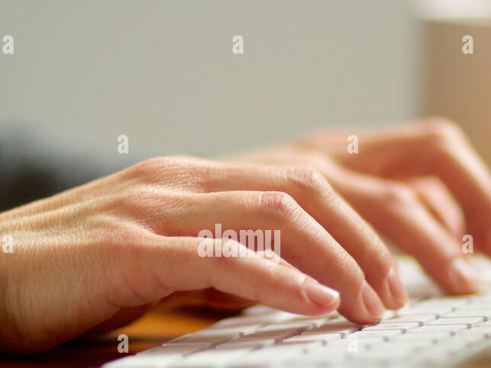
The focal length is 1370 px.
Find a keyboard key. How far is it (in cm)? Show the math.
Location: (437, 329)
Edges: (405, 332), (468, 327)
Apparent span = sqrt((468 - 405)^2 + (332 - 327)^2) = 63 px
Physical span ≈ 1.8 cm
Distance from the camera = focal length * physical span / apparent span = 1370 * 1.8 / 63 = 39.1 cm
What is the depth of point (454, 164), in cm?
56.0
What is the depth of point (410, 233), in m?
0.498
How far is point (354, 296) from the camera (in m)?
0.412
